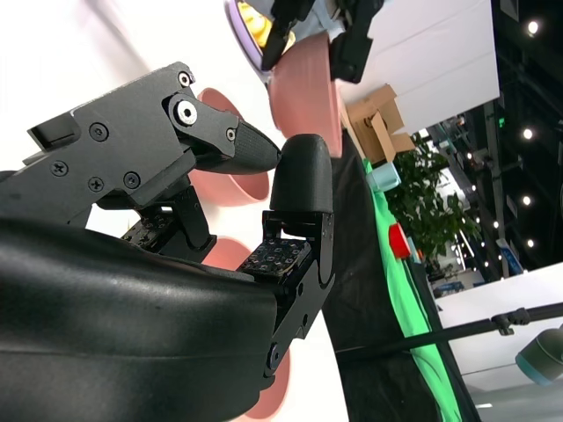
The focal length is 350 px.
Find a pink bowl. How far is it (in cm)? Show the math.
Location: (303, 103)
Edge pixels: (270, 102), (336, 94)
Size in the image = sqrt((336 - 270)^2 + (102 - 94)^2) = 66 px
Real size ≈ 6.6 cm
Distance = focal length * real size / size in the image = 350 * 6.6 / 66 = 35.0 cm
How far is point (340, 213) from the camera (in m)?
1.046
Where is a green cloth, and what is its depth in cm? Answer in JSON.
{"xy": [409, 311], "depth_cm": 87.0}
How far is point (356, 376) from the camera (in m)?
0.823
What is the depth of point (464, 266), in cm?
446.1
